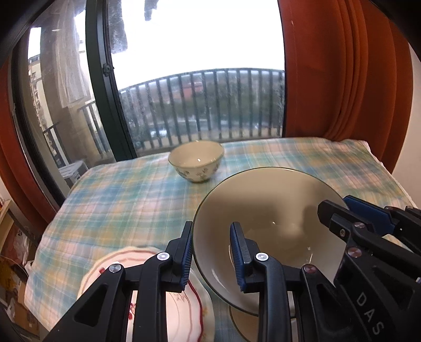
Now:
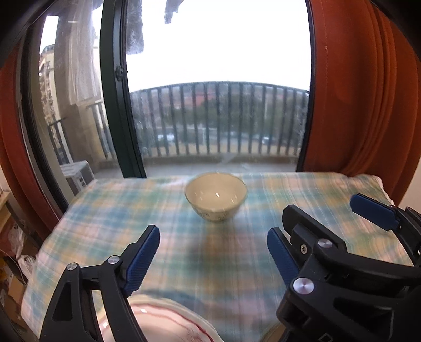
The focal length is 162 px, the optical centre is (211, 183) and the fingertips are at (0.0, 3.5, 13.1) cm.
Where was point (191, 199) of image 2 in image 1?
[174, 162]
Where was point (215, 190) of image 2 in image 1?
[197, 156]
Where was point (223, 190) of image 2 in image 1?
[204, 155]
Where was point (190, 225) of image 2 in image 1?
[176, 188]
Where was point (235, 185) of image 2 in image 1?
[214, 148]
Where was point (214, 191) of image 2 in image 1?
[196, 157]
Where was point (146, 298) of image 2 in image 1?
[131, 248]
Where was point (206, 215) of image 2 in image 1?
[187, 174]
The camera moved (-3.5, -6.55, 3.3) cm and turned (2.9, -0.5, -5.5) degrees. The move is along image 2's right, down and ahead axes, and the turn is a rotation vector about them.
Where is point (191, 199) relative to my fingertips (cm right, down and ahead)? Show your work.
Same point in image 1: (174, 162)
Lens distortion: small
With the camera's turn undone = (174, 162) rotated by (-2.9, 0.5, 5.5) degrees = (177, 167)
Disparity in y = 167 − 199 = -32 px
Pixels from centre = 167 − 183 = -16 px
Depth = (focal length × move down − pixels from centre × move ahead) / disparity = (162 × (-6.55) − (-16) × 3.3) / (-32) = (-1061.1 − (-52.8)) / (-32) = -1008.3 / (-32) = 31.5 cm
Right of the camera = (x − centre x) × depth / focal length = (191 − 211) × 31.5 / 162 = -3.9 cm
Down from the camera = (y − centre y) × depth / focal length = (199 − 183) × 31.5 / 162 = 3.1 cm
From the fingertips = (right, down, depth) − fingertips = (-3.9, 3.1, 31.5) − (0.0, 3.5, 13.1) = (-3.9, -0.4, 18.4) cm
Between the fingers? no
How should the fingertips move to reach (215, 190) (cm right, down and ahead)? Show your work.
Same point in image 1: (197, 156)
Lens distortion: small
With the camera's turn undone = (197, 156) rotated by (-2.9, 0.5, 5.5) degrees = (201, 163)
Disparity in y = 163 − 190 = -27 px
Pixels from centre = 163 − 183 = -20 px
Depth = (focal length × move down − pixels from centre × move ahead) / disparity = (162 × (-6.55) − (-20) × 3.3) / (-27) = (-1061.1 − (-66)) / (-27) = -995.1 / (-27) = 36.9 cm
Right of the camera = (x − centre x) × depth / focal length = (215 − 211) × 36.9 / 162 = 0.9 cm
Down from the camera = (y − centre y) × depth / focal length = (190 − 183) × 36.9 / 162 = 1.6 cm
From the fingertips = (right, down, depth) − fingertips = (0.9, 1.6, 36.9) − (0.0, 3.5, 13.1) = (0.9, -1.9, 23.8) cm
Between the fingers? no
